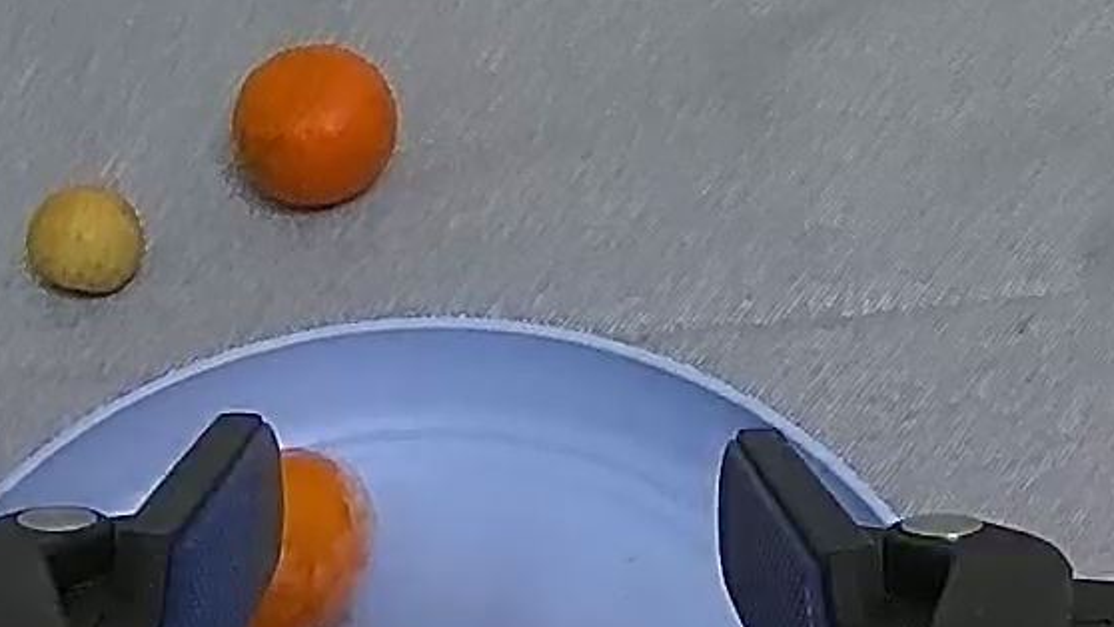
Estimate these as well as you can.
If a cloth were dragged sideways across the view toward the right, which would be the final one it met, the small orange at <312, 122> or the small yellow fruit at <78, 230>?
(a) the small orange
(b) the small yellow fruit
(a) the small orange

If arms enter from the left and right edges of the photo and the nearer arm always does the grasp, should the right arm take the small yellow fruit at <78, 230>?
(a) no
(b) yes
(a) no

If the image were flipped top to bottom before planning, on which side, left or right, would the small orange at <312, 122> appear?
(a) right
(b) left
(b) left

